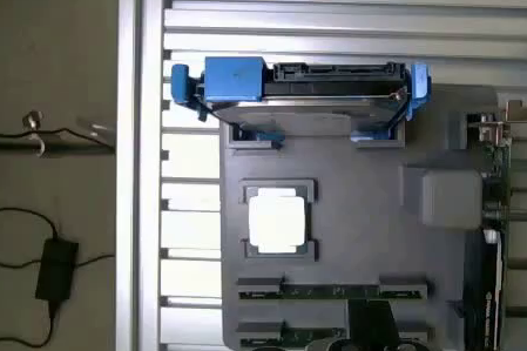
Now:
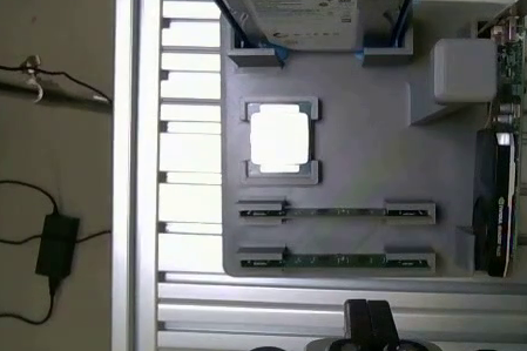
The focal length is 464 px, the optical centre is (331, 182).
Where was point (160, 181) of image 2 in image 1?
[161, 257]
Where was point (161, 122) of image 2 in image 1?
[162, 201]
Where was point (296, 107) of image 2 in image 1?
[292, 191]
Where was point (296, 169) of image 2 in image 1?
[293, 250]
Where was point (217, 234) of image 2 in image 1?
[217, 306]
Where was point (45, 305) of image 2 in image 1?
[44, 329]
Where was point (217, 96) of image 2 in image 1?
[217, 175]
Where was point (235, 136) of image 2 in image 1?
[234, 217]
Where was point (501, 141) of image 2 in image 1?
[488, 238]
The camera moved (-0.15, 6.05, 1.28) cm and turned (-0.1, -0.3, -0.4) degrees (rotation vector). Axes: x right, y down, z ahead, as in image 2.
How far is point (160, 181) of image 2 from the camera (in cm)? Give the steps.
In image 1: (161, 257)
Lens distortion: small
Without the rotation = (161, 257) rotated by (0.1, 0.3, 0.4) degrees = (163, 255)
Disparity in y = 255 - 181 = 74 px
Pixels from centre = 255 - 182 = 73 px
Depth = (focal length * move down - pixels from centre * move ahead) / disparity = (464 * 6.05 - 73 * 1.28) / 74 = (2807.2 - 93.44) / 74 = 2713.76 / 74 = 36.7 cm
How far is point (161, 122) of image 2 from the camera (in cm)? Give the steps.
In image 1: (162, 201)
Lens distortion: small
Without the rotation = (162, 201) rotated by (0.1, 0.3, 0.4) degrees = (165, 199)
Disparity in y = 199 - 122 = 77 px
Pixels from centre = 199 - 182 = 17 px
Depth = (focal length * move down - pixels from centre * move ahead) / disparity = (464 * 6.05 - 17 * 1.28) / 77 = (2807.2 - 21.76) / 77 = 2785.44 / 77 = 36.2 cm
